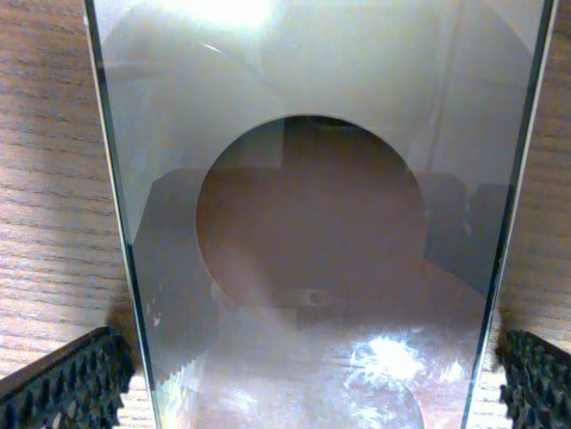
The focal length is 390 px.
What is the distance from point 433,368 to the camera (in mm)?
89

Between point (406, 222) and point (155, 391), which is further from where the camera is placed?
point (155, 391)

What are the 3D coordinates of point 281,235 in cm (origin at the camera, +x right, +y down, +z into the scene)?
(-0.1, 0.4, 8.1)

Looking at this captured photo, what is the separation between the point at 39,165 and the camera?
3.43 inches

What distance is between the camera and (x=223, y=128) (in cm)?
7.4

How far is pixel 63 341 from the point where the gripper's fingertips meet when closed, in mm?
65

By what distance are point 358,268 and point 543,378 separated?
43mm

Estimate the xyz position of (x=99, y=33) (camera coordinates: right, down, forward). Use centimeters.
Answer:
(-3.2, -3.1, 7.0)

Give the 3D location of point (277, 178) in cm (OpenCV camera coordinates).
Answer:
(-0.1, -0.7, 7.6)

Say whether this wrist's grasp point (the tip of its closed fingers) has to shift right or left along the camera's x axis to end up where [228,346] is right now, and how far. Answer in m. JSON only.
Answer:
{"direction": "left", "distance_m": 0.022}

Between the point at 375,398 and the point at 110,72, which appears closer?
the point at 110,72

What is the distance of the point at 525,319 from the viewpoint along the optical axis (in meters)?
0.089

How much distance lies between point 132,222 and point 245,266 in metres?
0.025

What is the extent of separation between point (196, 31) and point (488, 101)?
0.175 ft

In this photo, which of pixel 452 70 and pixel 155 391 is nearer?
pixel 452 70

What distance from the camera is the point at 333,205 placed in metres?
0.077

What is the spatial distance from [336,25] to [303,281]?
0.166 ft

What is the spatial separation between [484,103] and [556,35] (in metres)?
0.020

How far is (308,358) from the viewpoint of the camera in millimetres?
91

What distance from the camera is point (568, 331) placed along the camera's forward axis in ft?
0.291

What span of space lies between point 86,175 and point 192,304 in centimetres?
3.6

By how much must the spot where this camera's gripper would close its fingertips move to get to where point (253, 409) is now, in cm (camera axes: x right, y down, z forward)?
(-1.6, 1.5, 0.3)

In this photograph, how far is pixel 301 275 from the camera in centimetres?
8.4

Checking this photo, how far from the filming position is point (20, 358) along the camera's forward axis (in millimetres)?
106
